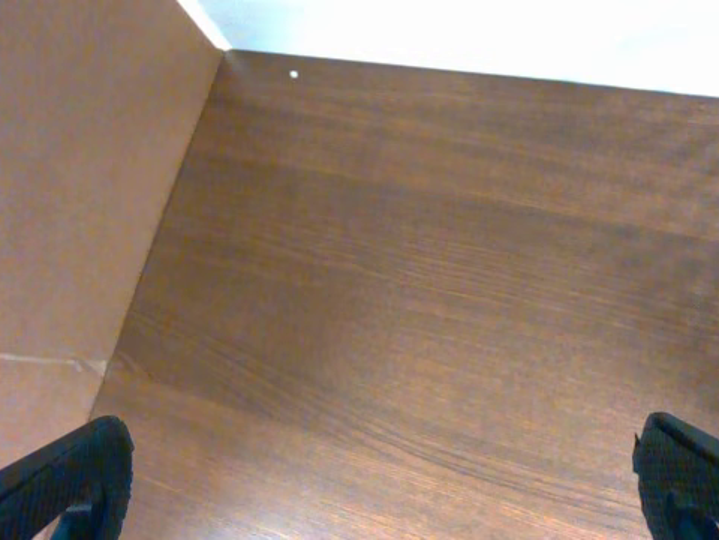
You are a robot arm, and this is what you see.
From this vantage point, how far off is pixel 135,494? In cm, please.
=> 8.4 centimeters
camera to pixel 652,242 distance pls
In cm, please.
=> 44.6 centimeters
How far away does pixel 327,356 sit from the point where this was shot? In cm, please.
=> 51.3 centimeters
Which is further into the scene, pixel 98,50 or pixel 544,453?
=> pixel 98,50
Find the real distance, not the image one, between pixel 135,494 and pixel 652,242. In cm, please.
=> 48.8 centimeters
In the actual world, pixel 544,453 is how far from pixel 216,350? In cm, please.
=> 35.6 centimeters
